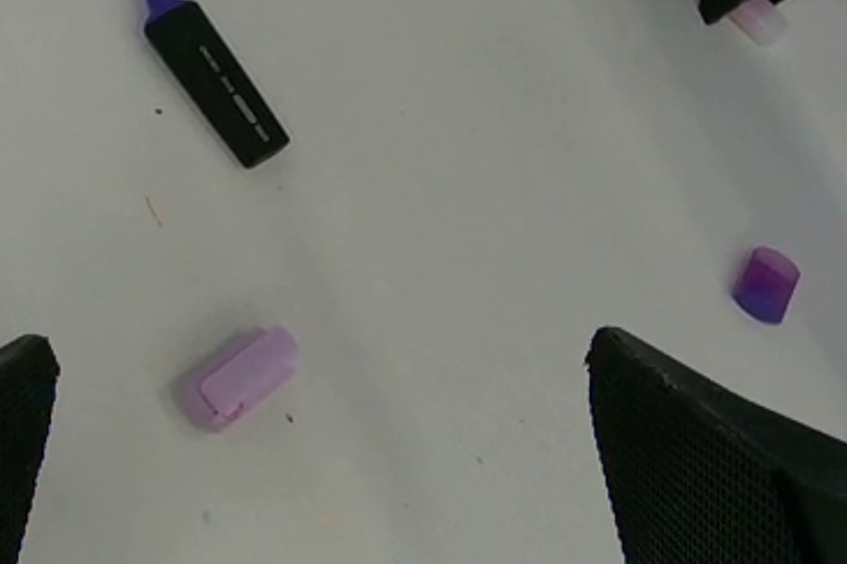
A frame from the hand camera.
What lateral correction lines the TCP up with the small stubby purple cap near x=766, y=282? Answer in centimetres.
Around 21.9 centimetres to the right.

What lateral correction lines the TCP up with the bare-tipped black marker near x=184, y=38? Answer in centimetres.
Around 5.6 centimetres to the left.

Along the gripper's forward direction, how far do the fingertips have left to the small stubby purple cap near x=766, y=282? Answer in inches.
The small stubby purple cap near x=766, y=282: 7.3 inches.

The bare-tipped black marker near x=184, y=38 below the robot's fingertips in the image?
No.

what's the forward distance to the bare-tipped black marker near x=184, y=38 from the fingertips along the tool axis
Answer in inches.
Still 8.8 inches.

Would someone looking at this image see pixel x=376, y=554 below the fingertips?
Yes.

